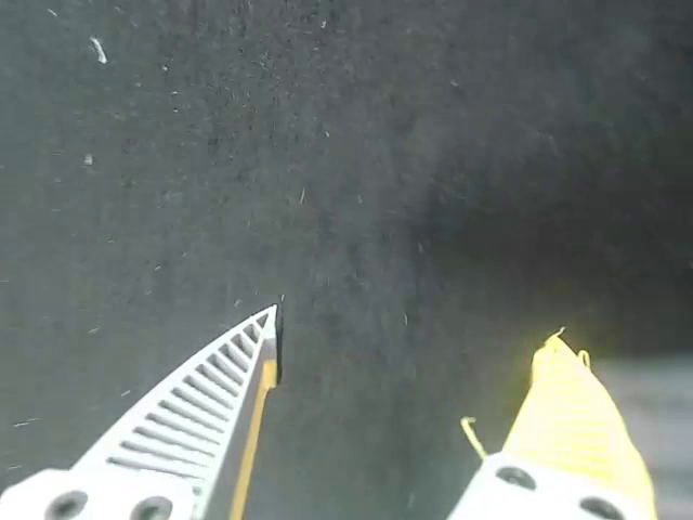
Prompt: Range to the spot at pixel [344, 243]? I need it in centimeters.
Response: about 17.5 centimeters

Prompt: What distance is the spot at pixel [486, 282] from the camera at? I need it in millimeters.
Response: about 161 millimeters

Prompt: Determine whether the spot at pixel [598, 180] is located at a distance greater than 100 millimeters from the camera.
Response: yes

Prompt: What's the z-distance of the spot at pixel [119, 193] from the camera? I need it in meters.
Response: about 0.202 meters

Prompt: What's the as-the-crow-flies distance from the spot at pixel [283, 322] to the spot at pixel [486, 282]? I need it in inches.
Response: about 3.0 inches

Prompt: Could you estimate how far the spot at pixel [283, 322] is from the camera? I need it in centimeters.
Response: about 18.8 centimeters

